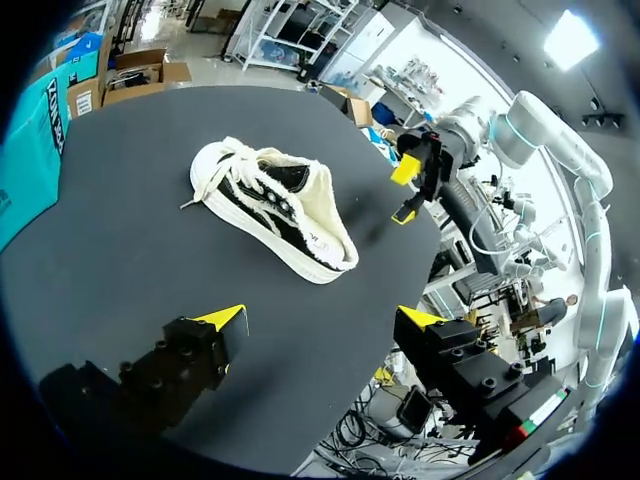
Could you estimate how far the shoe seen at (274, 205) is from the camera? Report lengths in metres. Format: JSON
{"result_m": 0.219}
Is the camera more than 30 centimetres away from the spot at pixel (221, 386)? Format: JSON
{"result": false}
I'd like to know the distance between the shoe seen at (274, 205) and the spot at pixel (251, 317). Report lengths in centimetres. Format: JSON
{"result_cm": 12.7}
